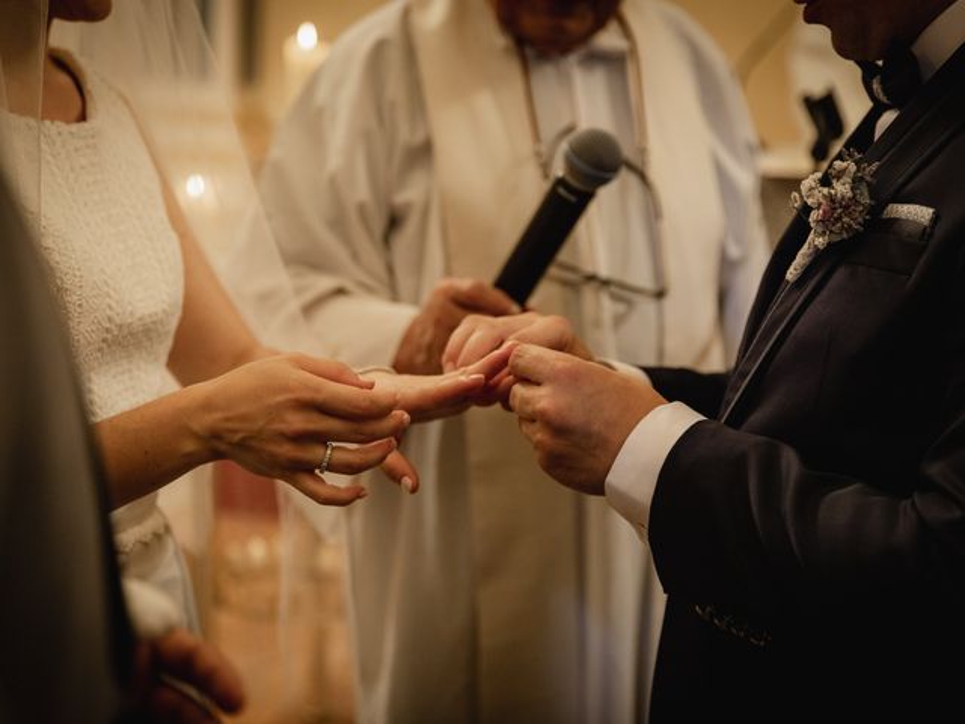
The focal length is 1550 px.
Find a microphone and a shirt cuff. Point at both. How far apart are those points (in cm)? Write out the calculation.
Microphone: at (560, 210), depth ≈ 135.6 cm
Shirt cuff: at (646, 460), depth ≈ 111.4 cm
Offset across the image ≈ 21.0 cm
Depth offset = 135.6 - 111.4 = 24.2 cm
Total distance = √(offset across the image² + depth offset²) = √(21.0² + 24.2²) = 32.0 cm
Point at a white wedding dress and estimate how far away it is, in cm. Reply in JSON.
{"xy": [116, 293], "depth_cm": 119.3}
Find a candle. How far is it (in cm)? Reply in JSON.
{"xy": [302, 58], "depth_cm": 224.5}
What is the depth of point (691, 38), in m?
1.792
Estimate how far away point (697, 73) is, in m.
1.805
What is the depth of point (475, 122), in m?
1.653
